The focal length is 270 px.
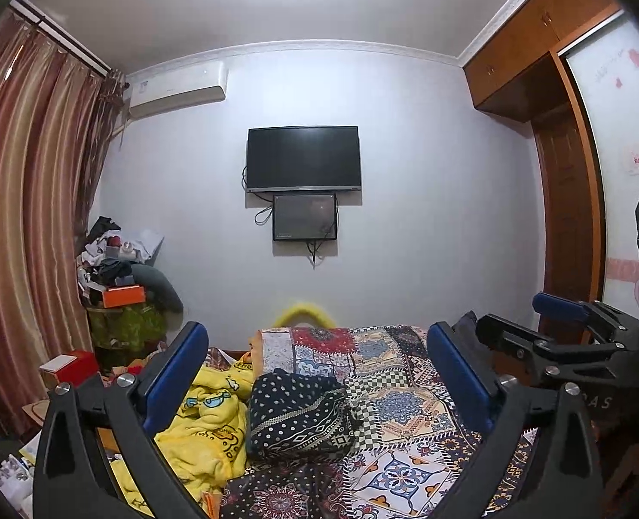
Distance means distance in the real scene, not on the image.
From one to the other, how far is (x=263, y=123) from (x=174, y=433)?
177.6 centimetres

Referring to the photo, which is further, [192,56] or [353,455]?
[192,56]

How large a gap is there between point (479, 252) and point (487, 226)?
8.94 inches

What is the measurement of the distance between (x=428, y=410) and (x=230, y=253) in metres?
1.45

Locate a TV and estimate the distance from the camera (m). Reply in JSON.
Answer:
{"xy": [303, 158], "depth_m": 1.564}

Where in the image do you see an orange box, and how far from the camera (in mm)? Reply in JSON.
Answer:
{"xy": [123, 296], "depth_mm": 1105}

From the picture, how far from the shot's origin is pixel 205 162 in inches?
62.19

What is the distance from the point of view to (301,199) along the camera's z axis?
5.196 feet

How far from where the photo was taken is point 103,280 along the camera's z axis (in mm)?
1121

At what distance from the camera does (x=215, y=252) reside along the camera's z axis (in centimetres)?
162.3

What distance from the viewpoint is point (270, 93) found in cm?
159.3

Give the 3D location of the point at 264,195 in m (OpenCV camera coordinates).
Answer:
(-0.354, -0.412, 1.628)

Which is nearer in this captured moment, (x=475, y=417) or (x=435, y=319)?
(x=475, y=417)

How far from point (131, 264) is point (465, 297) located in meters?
2.31

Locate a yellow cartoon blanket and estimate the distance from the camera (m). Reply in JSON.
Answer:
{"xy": [206, 419], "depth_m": 0.491}

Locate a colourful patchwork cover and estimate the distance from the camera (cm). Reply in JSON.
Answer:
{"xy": [402, 394], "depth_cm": 60.8}

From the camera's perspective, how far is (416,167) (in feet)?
5.57

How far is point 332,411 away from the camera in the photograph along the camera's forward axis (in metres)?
0.52

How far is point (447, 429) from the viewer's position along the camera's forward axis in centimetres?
45.2

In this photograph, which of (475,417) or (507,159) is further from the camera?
(507,159)

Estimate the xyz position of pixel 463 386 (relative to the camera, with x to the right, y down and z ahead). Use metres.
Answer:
(0.064, 0.058, 0.095)

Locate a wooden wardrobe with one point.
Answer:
(566,213)
